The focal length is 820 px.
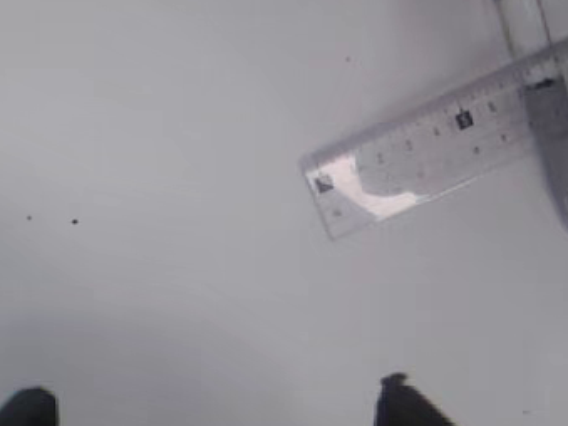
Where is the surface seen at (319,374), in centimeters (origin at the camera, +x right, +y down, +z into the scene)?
(1.0, 4.8, 24.8)

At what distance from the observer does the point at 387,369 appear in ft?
0.838

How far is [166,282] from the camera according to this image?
0.756 feet

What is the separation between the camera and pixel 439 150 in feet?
0.848

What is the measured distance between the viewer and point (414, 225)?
257 mm

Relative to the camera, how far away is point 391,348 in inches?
10.06

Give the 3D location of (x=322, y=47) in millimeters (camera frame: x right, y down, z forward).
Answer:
(11, -48, 244)

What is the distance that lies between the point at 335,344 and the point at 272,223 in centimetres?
4.2

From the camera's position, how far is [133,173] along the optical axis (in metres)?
0.226

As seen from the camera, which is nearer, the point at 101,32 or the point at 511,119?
the point at 101,32

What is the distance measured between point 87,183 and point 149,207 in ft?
0.061

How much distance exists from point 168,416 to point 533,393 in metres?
0.119

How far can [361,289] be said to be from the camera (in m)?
0.251

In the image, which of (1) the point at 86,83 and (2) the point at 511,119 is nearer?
(1) the point at 86,83

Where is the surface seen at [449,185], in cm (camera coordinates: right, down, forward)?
(5.0, -0.8, 26.0)

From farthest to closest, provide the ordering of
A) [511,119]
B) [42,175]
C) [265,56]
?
[511,119] → [265,56] → [42,175]

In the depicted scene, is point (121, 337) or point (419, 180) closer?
point (121, 337)

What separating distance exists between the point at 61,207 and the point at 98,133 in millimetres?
23

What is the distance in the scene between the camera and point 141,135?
0.226 metres

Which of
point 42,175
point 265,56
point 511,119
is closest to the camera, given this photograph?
point 42,175

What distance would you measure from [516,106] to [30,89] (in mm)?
148

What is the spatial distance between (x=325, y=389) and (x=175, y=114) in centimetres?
9.3

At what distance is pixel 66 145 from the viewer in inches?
8.64
